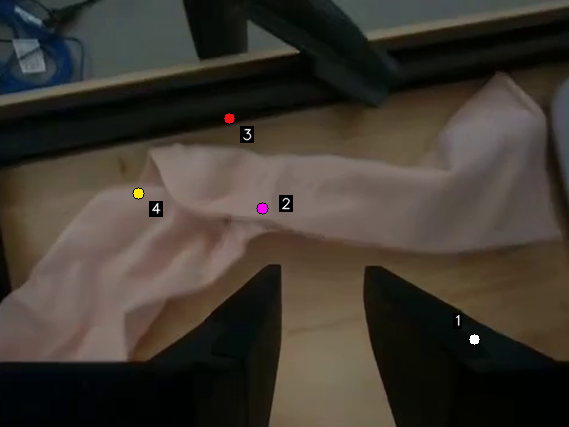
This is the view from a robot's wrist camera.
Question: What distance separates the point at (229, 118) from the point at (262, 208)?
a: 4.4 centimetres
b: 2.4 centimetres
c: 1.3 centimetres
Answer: a

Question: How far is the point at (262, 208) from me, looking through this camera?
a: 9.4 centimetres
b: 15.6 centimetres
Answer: b

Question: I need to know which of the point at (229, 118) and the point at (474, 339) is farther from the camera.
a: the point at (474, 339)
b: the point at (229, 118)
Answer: b

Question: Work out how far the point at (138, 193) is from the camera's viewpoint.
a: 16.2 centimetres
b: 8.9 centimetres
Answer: a

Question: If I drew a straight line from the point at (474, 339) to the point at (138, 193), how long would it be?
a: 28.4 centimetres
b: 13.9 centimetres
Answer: b

